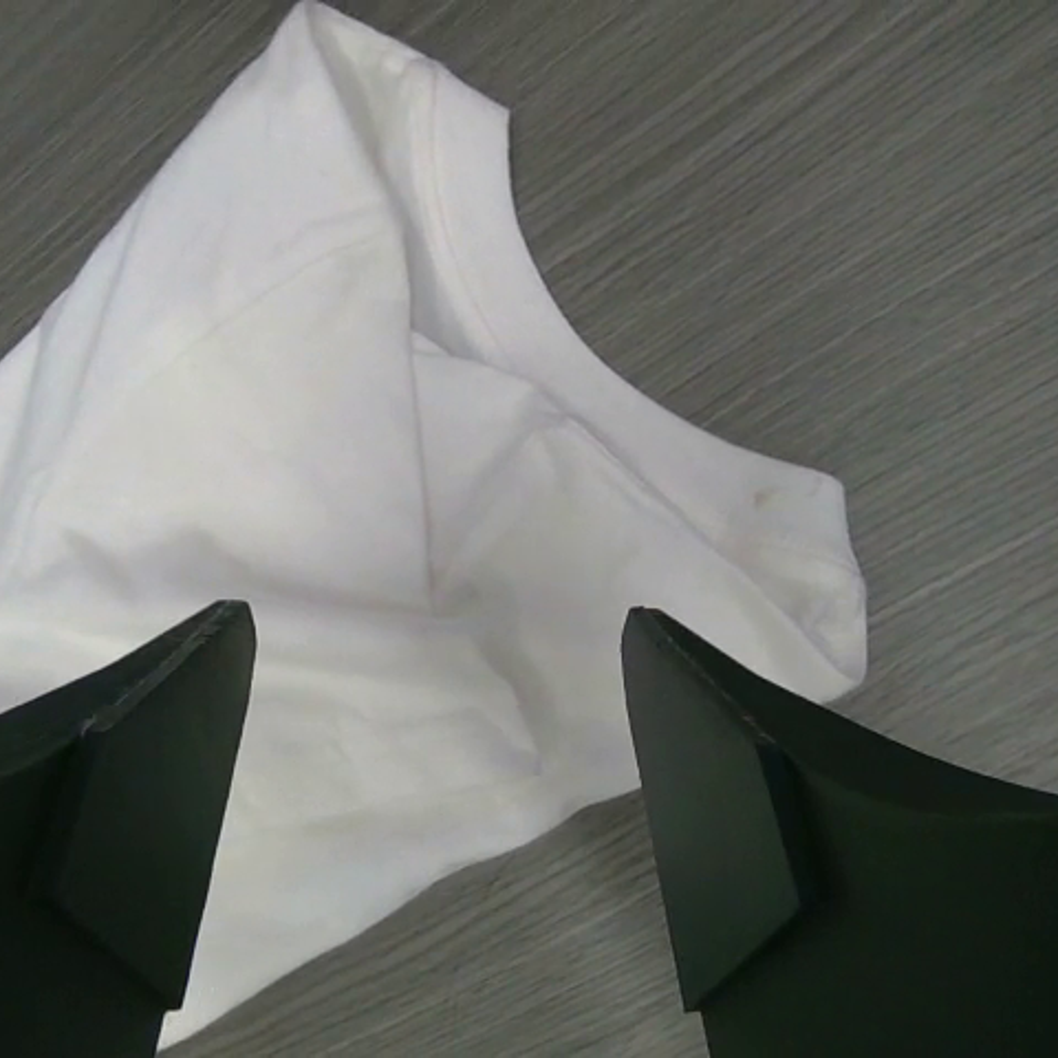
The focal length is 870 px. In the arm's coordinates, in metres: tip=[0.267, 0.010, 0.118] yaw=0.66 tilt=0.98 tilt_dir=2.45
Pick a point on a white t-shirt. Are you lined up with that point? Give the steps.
White t-shirt: pixel (309, 397)
Going straight down, the gripper lands at: (551, 617)
Offset right in the image ≈ -0.077 m
Offset up in the image ≈ 0.067 m
Image right, in the arm's axes = (cos(yaw), sin(yaw)) = (cos(0.66), sin(0.66)) = (0.790, 0.613)
Image up, in the arm's axes = (-sin(yaw), cos(yaw)) = (-0.613, 0.790)
Move = offset right × image right + offset up × image up = -0.077 × (0.790, 0.613) + 0.067 × (-0.613, 0.790) = (-0.102, 0.006) m
Goal = tip + move = (0.267, 0.010) + (-0.102, 0.006) = (0.165, 0.016) m
Length of the move = √((-0.102)² + 0.006²) = 0.102 m
Lined up (within 0.02 m)? 0.102 ≥ 0.02, so no
